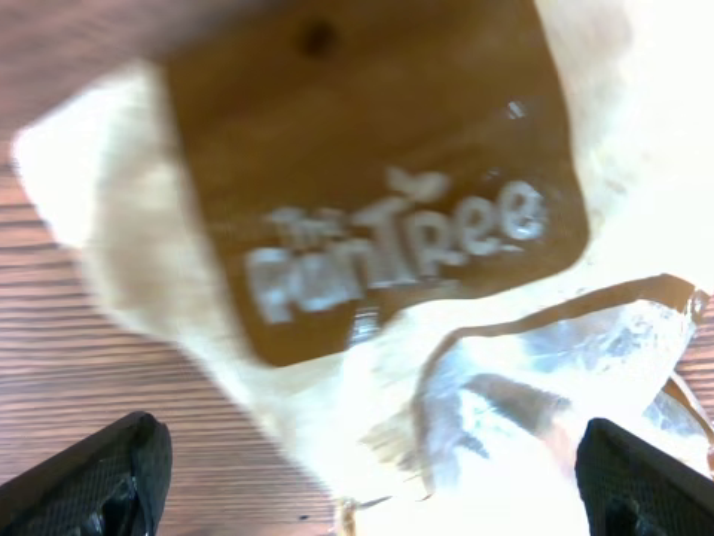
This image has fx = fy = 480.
The spot at pixel [228, 81] — depth? Roughly is fine. Spell it out.
=> eleven centimetres
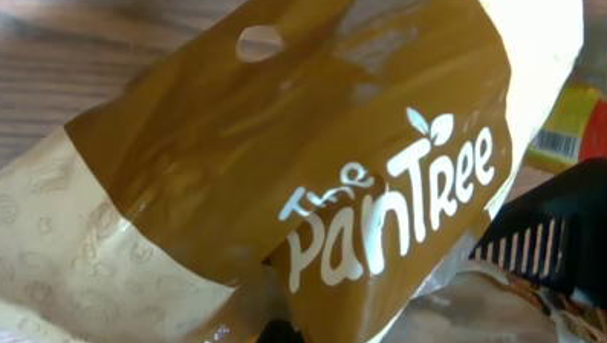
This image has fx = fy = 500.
The spot at pixel [196, 156] — depth? Roughly is fine. Spell it out.
=> eight centimetres
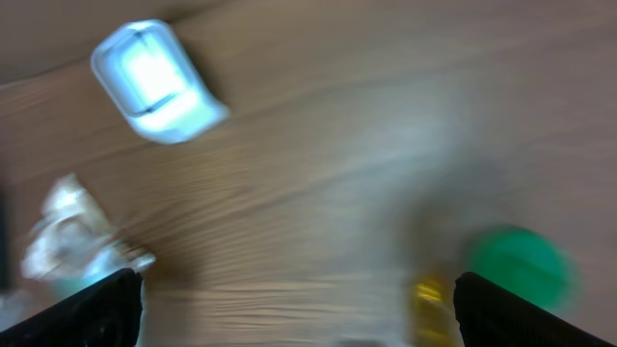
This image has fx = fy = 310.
The spot at pixel [158, 206] — depth? Roughly is fine. Spell it out.
=> forty-four centimetres
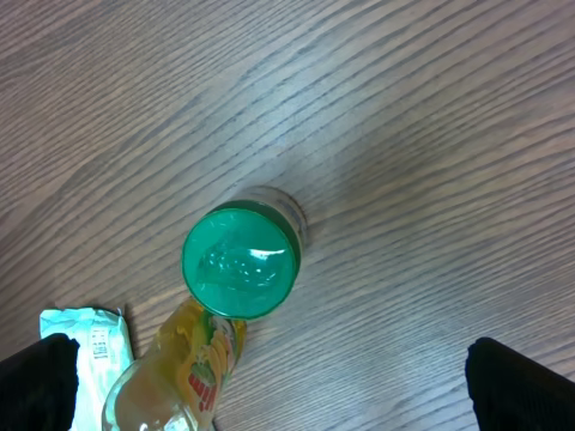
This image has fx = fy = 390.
The spot at pixel [13, 46] — depth? Roughly is fine. Spell it out.
=> twenty-nine centimetres
